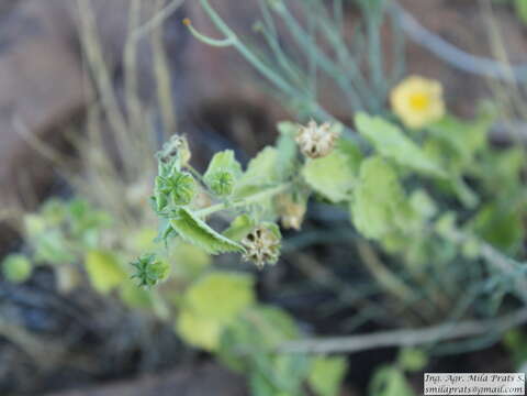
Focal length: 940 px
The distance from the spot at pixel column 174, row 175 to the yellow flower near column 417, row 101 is 14 centimetres.
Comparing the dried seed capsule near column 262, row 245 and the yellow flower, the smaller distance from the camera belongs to the dried seed capsule.
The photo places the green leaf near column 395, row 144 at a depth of 23 centimetres.
